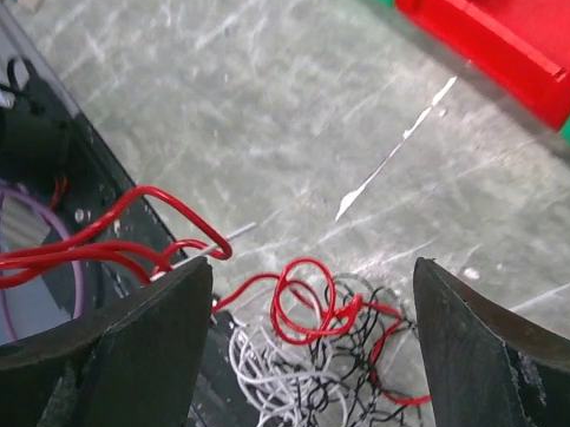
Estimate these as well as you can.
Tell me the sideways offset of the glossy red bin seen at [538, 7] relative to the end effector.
right 0.122 m
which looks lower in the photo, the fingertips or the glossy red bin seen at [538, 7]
the fingertips
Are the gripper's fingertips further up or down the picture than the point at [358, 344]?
up
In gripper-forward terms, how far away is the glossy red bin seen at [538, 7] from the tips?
roughly 0.175 m
